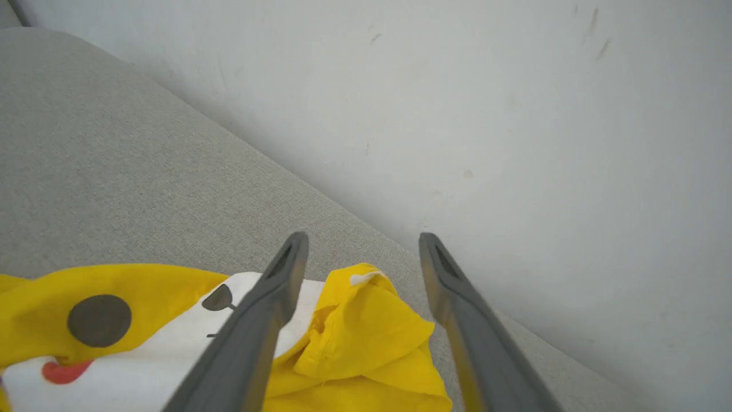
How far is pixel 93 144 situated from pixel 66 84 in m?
0.144

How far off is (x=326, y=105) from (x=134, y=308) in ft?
0.940

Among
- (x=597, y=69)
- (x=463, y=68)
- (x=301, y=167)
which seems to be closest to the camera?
(x=597, y=69)

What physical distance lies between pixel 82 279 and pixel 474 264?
1.367 feet

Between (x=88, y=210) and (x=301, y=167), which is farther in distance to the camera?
(x=301, y=167)

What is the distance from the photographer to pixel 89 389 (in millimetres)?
141

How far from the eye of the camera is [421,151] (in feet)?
1.108

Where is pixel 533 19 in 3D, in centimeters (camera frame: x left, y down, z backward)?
(-13.9, -15.1, -22.2)

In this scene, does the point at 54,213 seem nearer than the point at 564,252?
Yes

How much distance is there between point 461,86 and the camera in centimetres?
27.4

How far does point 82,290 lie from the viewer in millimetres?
172

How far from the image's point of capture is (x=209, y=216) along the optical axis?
26.9 centimetres

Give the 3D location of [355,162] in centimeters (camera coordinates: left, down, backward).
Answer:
(1.0, -6.0, -40.1)

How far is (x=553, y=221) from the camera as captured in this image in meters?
0.311

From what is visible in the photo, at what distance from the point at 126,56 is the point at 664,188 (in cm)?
80.8

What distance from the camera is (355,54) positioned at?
30.5 cm

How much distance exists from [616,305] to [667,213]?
150 mm

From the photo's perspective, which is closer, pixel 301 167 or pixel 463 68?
pixel 463 68

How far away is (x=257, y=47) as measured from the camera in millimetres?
362

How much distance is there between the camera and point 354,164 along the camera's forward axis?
40.3 centimetres

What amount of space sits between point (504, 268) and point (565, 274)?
0.235 feet

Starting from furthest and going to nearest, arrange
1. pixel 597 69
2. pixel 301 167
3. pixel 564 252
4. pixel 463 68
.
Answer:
pixel 301 167
pixel 564 252
pixel 463 68
pixel 597 69

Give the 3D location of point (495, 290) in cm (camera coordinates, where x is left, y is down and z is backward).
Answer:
(-19.9, 12.9, -42.0)
